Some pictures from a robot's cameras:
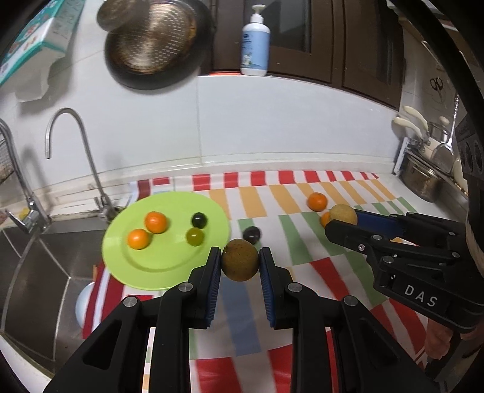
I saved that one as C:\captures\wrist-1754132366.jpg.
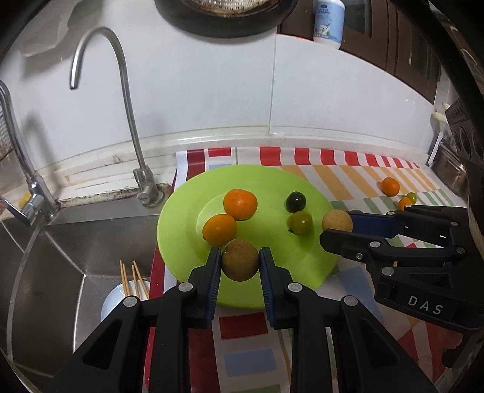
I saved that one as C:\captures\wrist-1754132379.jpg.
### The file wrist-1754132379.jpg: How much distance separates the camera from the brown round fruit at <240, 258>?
10.9cm

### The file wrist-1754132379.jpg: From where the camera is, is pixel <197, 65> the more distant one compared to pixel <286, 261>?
Yes

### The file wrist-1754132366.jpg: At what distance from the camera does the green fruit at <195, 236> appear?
26.8cm

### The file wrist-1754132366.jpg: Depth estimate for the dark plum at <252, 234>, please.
28.1cm

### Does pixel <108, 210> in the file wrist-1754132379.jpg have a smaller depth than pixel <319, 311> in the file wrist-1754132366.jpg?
No

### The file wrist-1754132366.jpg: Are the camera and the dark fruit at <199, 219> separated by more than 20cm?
Yes

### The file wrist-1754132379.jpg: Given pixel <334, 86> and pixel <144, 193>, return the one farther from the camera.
Pixel <334, 86>

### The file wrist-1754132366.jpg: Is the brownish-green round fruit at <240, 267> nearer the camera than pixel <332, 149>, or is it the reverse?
The brownish-green round fruit at <240, 267>

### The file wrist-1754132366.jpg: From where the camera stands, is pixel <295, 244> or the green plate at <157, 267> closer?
The green plate at <157, 267>

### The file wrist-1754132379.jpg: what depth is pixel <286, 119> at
32.9cm

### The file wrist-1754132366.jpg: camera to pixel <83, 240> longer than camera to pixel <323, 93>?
No

